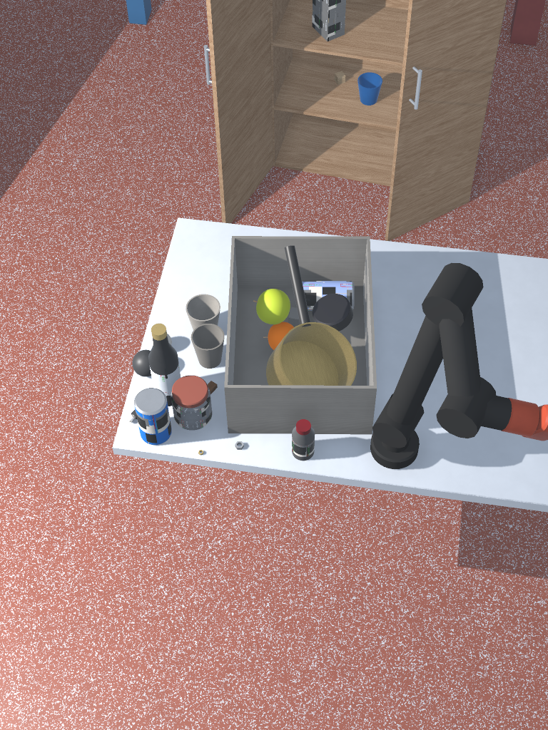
Say whether the surface at (206, 544) is located less than 1 m from the camera that shot this.
No.
Say whether the cup at pixel (208, 344) is located less than 1.9 m from the camera that shot this.
No.
Say whether the surface at (398, 447) is located less than 3.5 m from the camera that shot this.
Yes.
Say whether the can at pixel (153, 415) is located less than 5.3 m from the camera that shot this.
Yes.
